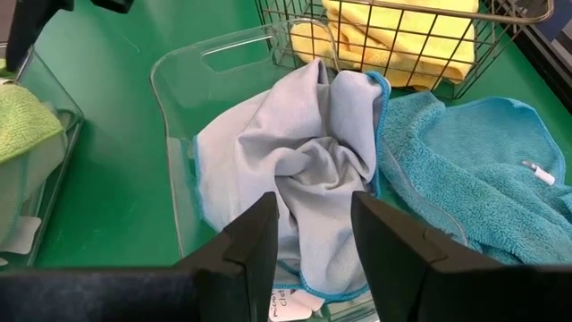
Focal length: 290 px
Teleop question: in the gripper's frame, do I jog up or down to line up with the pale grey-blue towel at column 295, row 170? You'd move down.
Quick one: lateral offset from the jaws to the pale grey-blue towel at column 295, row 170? Should be 0.3 cm left.
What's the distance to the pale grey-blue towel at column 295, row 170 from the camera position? 23.4 cm or so.
